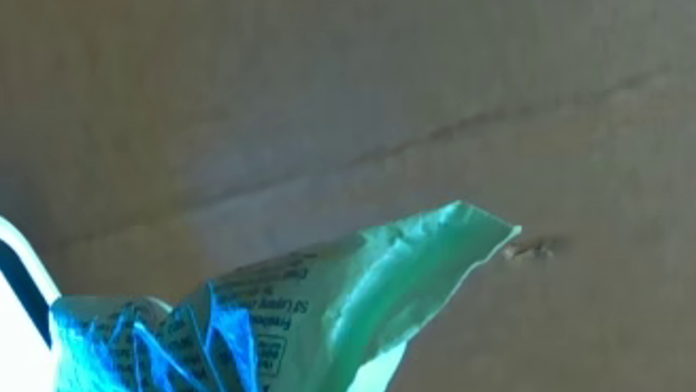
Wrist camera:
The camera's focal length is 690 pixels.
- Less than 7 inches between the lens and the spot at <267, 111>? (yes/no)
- no
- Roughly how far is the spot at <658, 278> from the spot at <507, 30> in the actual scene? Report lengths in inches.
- 3.5 inches
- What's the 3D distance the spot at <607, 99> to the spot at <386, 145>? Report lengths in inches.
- 2.6 inches
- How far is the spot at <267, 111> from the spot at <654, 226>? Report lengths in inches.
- 4.9 inches
